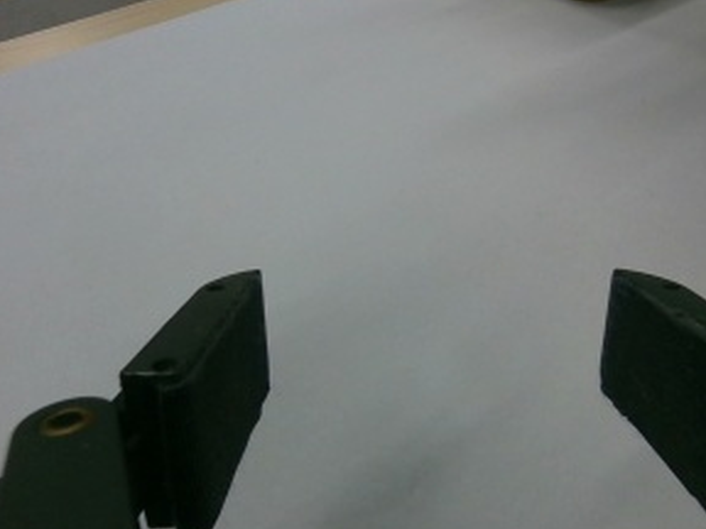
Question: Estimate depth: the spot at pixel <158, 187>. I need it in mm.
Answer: 227 mm.

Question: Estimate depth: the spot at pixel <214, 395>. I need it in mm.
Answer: 73 mm.

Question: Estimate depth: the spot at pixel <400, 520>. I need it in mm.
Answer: 130 mm.

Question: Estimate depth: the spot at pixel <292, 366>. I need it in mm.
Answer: 163 mm.

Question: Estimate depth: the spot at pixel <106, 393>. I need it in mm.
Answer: 162 mm.

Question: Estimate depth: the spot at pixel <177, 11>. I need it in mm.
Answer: 389 mm.

